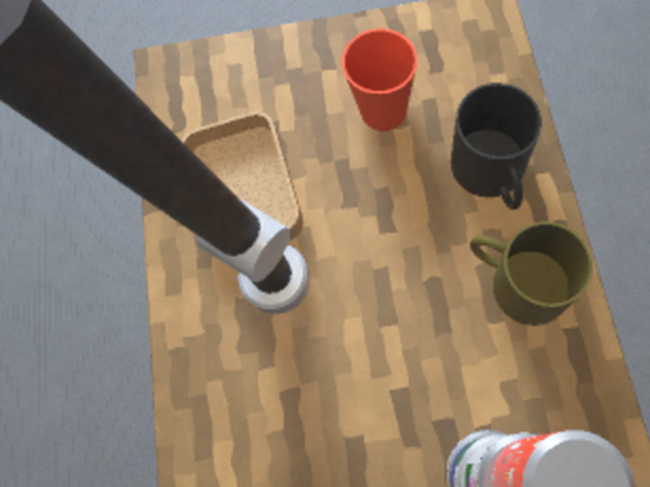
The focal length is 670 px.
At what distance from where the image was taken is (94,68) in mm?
314

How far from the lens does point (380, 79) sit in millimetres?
806

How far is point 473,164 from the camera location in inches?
27.69

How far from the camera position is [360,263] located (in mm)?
769

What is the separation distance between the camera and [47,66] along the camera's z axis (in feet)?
0.936

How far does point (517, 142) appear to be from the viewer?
779mm

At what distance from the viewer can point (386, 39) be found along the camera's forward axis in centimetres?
73.9
